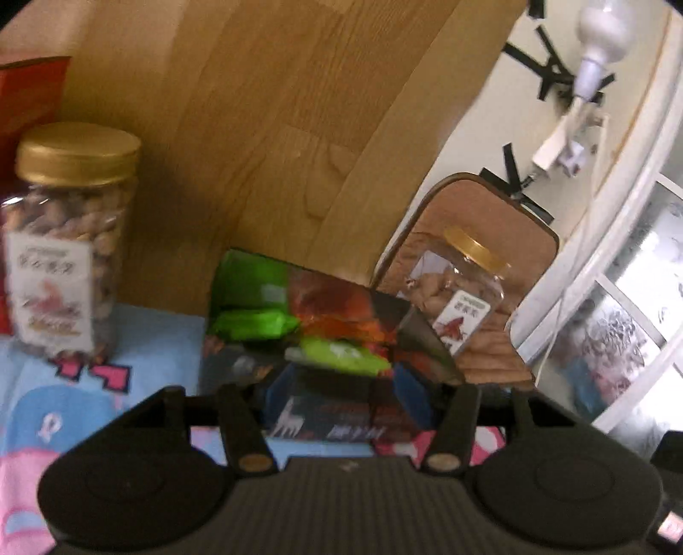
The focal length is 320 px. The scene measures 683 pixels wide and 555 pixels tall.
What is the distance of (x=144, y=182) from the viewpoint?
238 mm

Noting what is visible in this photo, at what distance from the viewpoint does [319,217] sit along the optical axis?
337mm

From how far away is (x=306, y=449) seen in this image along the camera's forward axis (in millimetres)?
218

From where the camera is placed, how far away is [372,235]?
0.378m

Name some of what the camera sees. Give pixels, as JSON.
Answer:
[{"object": "cartoon-print bedsheet", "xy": [51, 410]}]

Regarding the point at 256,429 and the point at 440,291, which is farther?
the point at 440,291

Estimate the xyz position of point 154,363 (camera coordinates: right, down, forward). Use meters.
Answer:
(-0.152, 0.055, 0.212)

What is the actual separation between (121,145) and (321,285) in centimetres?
20.6

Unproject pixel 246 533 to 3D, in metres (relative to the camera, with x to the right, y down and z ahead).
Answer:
(-0.017, 0.040, 0.040)

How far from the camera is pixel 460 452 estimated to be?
6.1 centimetres

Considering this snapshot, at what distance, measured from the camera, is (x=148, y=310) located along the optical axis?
0.253 metres

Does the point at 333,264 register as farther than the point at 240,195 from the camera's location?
Yes

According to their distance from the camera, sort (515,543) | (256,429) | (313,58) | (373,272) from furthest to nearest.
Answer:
1. (373,272)
2. (313,58)
3. (256,429)
4. (515,543)

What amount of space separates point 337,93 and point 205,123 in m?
0.123

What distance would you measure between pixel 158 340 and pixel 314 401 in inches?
5.69

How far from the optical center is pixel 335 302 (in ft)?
0.992

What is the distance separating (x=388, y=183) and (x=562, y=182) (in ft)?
1.101

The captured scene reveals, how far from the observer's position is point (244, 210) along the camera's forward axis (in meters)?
0.300
